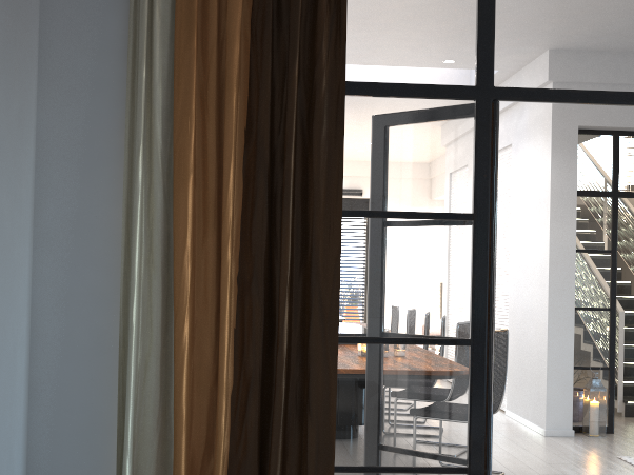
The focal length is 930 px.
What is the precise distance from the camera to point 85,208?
3.50 m

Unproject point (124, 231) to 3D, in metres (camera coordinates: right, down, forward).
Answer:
(-0.71, -0.02, 3.46)

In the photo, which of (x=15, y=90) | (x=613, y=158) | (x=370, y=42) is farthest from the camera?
(x=613, y=158)

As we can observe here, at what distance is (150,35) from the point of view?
3510 mm

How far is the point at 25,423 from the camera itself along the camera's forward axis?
3428 millimetres

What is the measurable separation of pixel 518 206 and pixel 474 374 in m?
5.50

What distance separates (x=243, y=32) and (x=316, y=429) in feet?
4.92

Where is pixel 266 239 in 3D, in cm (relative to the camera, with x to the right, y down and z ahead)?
(-19, 1, 345)

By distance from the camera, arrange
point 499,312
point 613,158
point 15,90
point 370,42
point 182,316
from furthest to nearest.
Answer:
point 499,312 → point 613,158 → point 370,42 → point 182,316 → point 15,90

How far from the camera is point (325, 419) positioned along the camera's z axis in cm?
334

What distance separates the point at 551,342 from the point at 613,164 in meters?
1.70

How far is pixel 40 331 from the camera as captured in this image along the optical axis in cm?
347

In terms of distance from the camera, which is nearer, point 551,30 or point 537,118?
point 551,30

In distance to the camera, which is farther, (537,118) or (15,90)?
(537,118)

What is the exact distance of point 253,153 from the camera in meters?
3.47

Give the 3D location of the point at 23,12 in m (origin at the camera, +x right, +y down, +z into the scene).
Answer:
(-1.03, -0.79, 3.27)

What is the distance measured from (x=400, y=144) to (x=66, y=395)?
5.40 ft

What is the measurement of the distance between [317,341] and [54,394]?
3.32ft

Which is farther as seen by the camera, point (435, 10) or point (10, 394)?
point (435, 10)

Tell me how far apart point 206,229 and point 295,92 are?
600mm

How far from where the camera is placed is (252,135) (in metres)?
3.49

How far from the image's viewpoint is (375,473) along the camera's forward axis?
3.77 metres

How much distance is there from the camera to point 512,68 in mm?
3877
